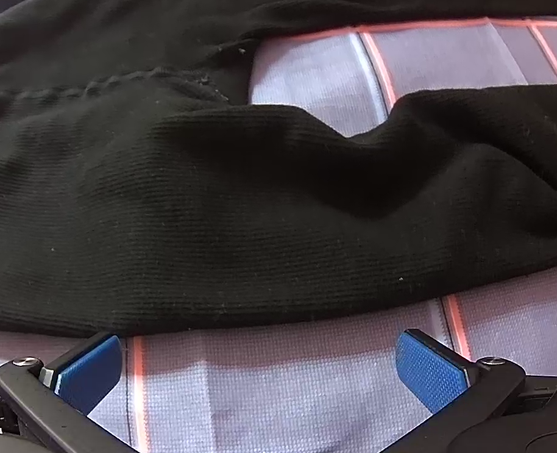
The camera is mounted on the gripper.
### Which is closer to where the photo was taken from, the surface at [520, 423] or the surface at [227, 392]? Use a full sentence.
Of the two, the surface at [520, 423] and the surface at [227, 392], the one nearest the camera is the surface at [520, 423].

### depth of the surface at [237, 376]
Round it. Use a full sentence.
The range from the camera to the surface at [237, 376] is 8 inches.

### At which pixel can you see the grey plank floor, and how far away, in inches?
I can't find the grey plank floor in this picture.

